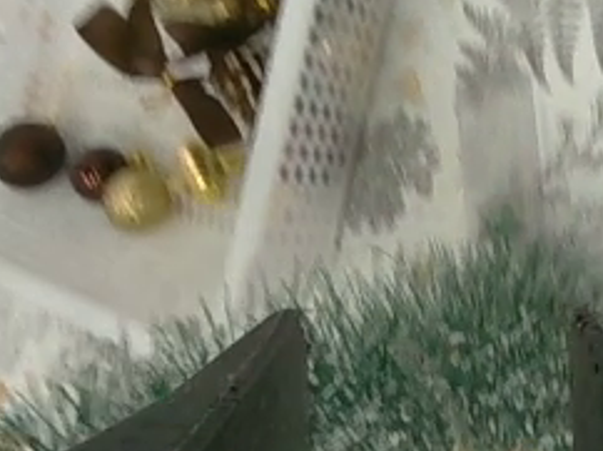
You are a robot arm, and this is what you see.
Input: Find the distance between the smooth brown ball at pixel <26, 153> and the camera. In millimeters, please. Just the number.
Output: 620
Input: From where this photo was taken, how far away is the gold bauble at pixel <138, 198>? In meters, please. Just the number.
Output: 0.566
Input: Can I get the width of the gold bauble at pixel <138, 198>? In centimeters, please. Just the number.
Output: 3.9
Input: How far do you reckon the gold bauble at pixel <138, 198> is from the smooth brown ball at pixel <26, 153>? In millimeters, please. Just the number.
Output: 109
